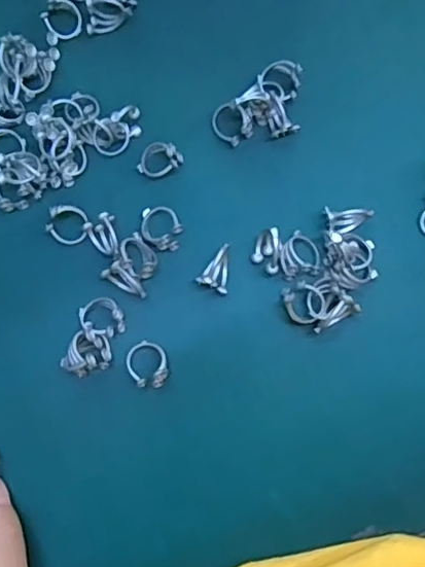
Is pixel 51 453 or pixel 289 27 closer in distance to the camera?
pixel 51 453

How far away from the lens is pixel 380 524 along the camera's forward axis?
300 millimetres

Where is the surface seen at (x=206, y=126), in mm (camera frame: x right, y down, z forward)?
(-3, -89, 325)

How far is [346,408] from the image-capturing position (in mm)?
310

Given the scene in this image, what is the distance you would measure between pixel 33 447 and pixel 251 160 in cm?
19.2

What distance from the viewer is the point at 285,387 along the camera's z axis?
0.310 metres

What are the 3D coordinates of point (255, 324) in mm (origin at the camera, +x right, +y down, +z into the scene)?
(23, 22, 313)

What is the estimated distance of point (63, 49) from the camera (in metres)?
0.323

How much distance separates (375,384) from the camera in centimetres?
31.3

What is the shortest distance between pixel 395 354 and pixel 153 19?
23.4cm

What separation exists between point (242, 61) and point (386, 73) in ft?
0.277

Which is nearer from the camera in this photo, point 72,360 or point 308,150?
point 72,360

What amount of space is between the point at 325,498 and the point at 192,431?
0.074m

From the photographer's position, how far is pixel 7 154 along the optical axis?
11.97 inches

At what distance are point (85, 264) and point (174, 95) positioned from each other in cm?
11.0

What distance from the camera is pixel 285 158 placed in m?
0.324

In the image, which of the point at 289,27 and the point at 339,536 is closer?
the point at 339,536

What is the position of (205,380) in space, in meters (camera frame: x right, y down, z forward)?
(-0.004, 0.050, 0.309)

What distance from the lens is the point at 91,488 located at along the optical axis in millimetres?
299

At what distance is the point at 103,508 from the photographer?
0.298 meters

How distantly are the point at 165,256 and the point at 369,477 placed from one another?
154 millimetres
